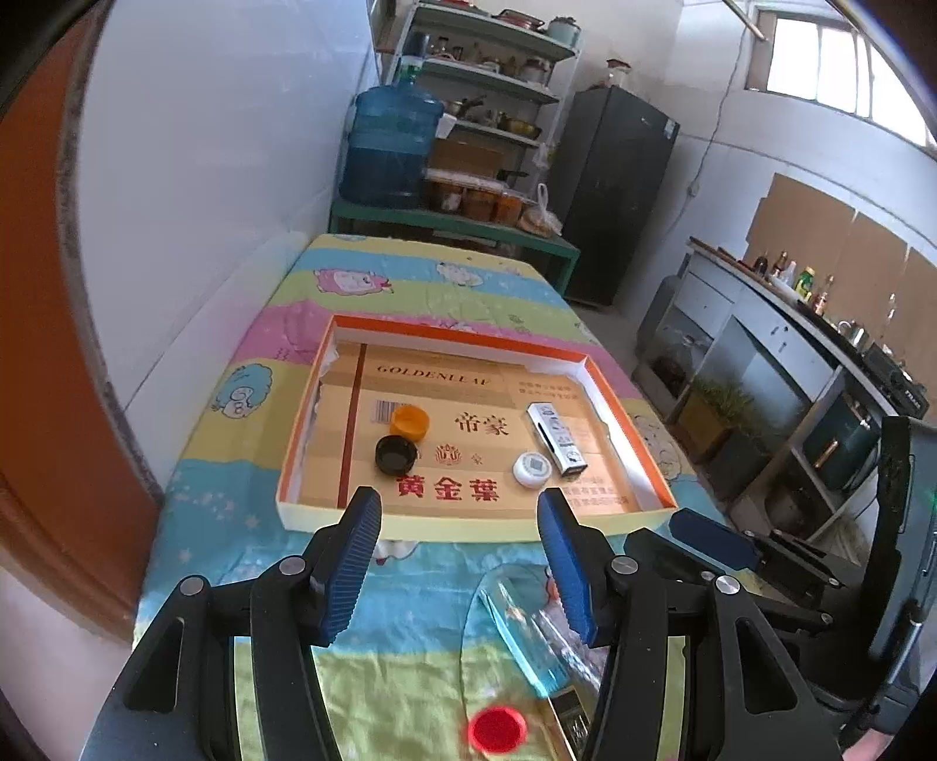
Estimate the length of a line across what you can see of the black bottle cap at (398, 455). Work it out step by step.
True size ≈ 3.1 cm
Endpoints: (375, 455), (416, 455)
Size in the image = 416 - 375 = 41 px
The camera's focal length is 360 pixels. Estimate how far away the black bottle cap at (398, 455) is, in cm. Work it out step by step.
Distance from the camera = focal length * true size / size in the image = 360 * 3.1 / 41 = 27.2 cm
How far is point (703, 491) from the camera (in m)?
0.333
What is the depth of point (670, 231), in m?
1.893
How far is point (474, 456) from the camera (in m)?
0.290
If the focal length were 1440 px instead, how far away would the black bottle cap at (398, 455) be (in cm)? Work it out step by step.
Distance from the camera = focal length * true size / size in the image = 1440 * 3.1 / 41 = 108.9 cm
